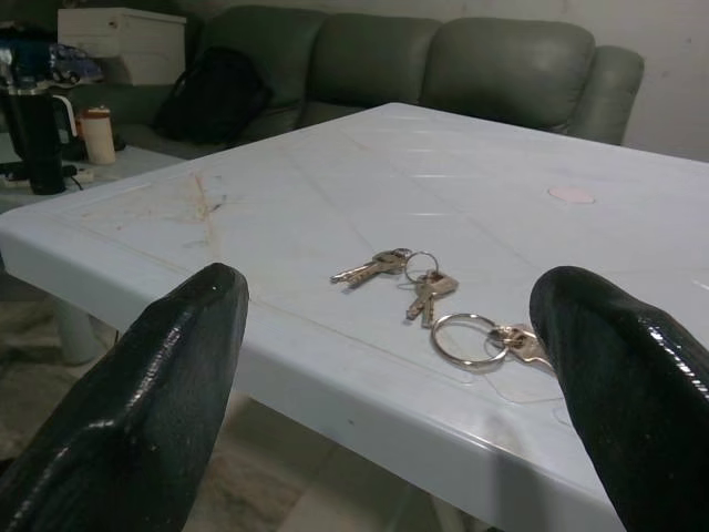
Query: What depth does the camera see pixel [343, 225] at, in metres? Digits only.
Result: 0.371
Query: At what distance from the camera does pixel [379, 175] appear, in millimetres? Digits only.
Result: 503
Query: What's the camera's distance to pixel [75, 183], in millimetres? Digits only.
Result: 1163
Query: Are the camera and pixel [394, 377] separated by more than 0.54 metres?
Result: no
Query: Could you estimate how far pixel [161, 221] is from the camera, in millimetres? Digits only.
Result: 348
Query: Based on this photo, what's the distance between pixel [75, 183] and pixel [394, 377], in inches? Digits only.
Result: 48.2
